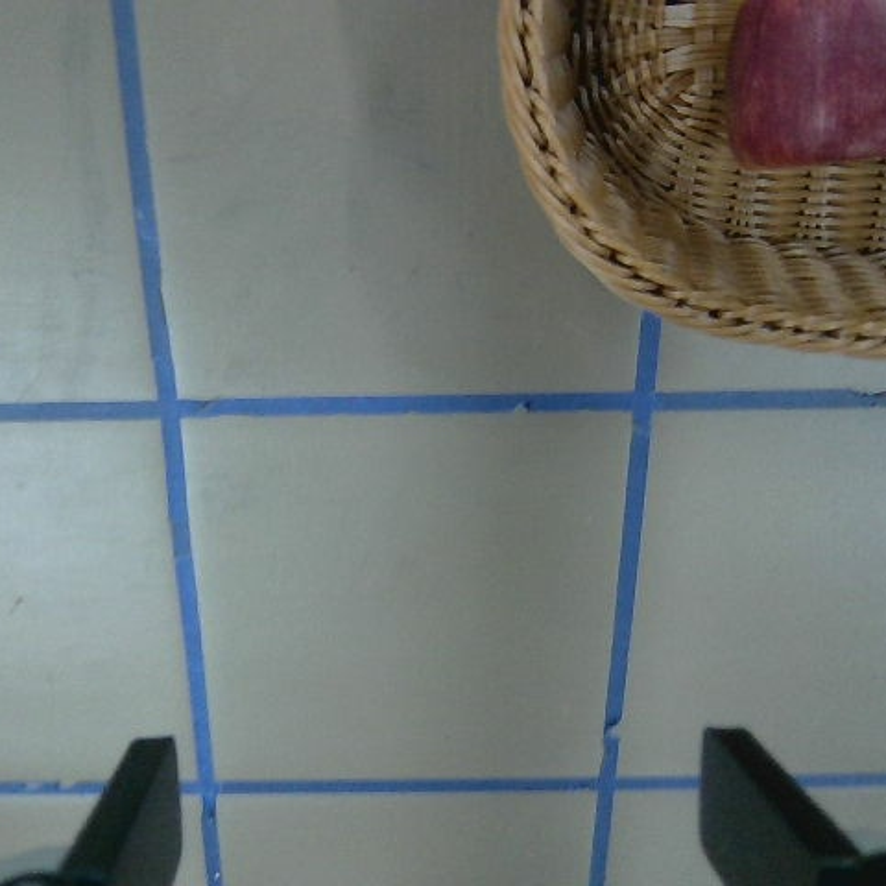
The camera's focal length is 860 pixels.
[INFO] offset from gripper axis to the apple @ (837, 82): right 16 centimetres / up 18 centimetres
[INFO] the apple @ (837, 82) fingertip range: 30 centimetres
